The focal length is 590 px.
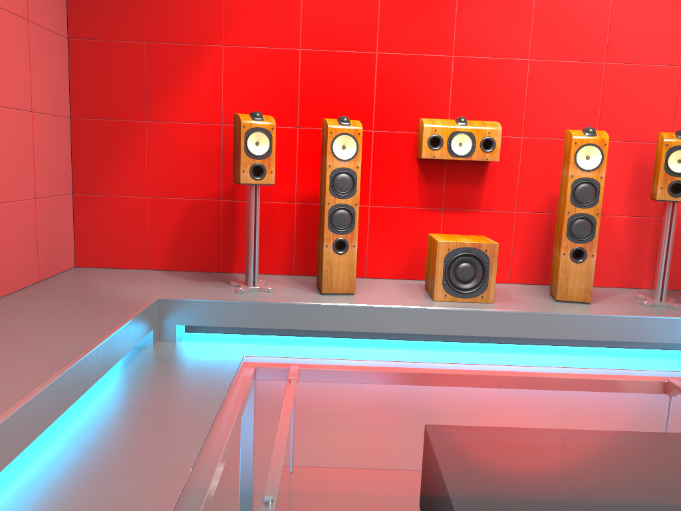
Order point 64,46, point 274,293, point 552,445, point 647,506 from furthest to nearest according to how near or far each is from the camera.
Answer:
point 64,46 > point 274,293 > point 552,445 > point 647,506

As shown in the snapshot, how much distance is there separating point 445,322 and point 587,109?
1.81 meters

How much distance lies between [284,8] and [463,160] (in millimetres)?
1530

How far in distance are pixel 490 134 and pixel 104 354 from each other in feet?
8.44

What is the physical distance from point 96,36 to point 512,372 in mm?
3714

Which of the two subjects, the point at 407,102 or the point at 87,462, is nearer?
the point at 87,462

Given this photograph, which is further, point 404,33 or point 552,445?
point 404,33

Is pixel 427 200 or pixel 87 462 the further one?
pixel 427 200

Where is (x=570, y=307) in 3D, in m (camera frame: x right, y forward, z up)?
(1.35, 3.46, -0.31)

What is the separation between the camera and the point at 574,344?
11.7ft

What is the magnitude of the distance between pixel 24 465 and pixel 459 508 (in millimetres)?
1841

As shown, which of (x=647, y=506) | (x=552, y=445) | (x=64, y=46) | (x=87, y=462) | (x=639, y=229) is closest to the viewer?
(x=647, y=506)

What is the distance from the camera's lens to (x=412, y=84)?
3.88m

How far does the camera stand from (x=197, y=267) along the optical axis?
4.05 m

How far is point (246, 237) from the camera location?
3.60 m

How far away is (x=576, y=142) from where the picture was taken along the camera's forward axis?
11.3ft

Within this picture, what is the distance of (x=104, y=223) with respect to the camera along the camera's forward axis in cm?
400

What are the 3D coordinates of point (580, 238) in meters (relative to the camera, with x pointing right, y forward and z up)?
(1.43, 3.52, 0.10)

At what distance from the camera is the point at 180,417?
2376mm

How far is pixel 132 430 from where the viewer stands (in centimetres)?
225

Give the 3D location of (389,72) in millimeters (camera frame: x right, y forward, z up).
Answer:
(320, 3862, 1195)

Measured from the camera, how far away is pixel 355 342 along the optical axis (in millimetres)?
3443

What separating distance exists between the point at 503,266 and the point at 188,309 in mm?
2139
